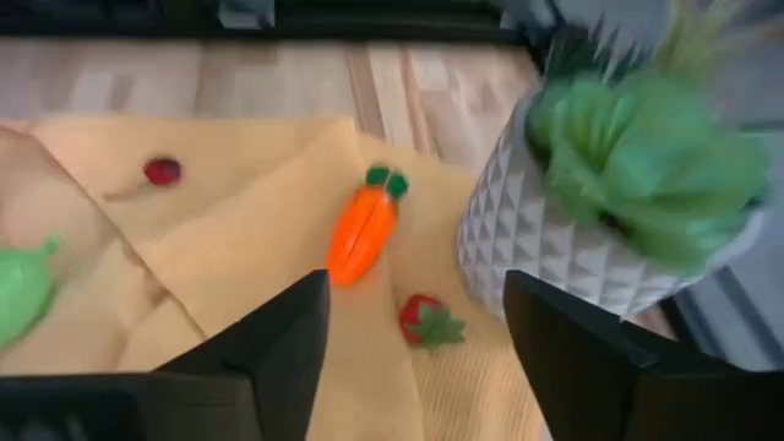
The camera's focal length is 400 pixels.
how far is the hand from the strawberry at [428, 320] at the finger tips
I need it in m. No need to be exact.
0.14

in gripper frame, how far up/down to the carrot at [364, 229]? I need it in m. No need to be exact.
down 0.04

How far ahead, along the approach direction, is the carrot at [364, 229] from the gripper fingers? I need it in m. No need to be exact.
0.15

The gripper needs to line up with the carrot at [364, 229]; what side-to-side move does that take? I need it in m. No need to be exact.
left 0.03

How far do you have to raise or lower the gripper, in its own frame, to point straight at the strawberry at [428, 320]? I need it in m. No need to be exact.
down 0.09

